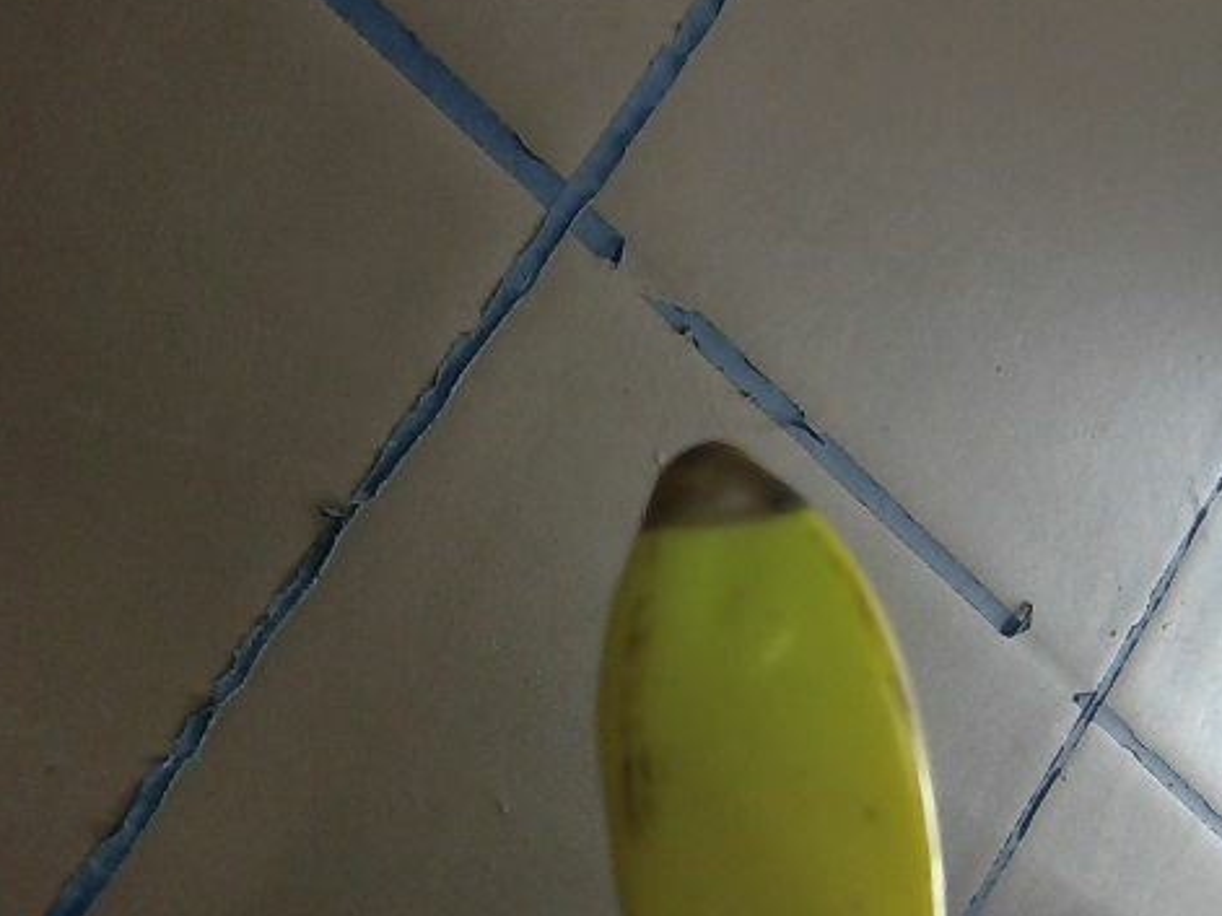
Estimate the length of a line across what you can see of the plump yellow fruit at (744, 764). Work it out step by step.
Actual size ≈ 3.3 cm
Opposite edges: (606, 783), (919, 740)
Size in the image = √((919 − 606)² + (783 − 740)²) = 316 px
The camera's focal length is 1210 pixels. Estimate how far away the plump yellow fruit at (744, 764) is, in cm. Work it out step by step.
Distance from the camera = focal length × actual size / size in the image = 1210 × 3.3 / 316 = 12.6 cm
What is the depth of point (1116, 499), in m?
0.563
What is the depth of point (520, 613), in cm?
38.1
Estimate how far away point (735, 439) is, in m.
0.415
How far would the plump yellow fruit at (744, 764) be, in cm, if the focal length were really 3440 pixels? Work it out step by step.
Distance from the camera = focal length × actual size / size in the image = 3440 × 3.3 / 316 = 35.9 cm
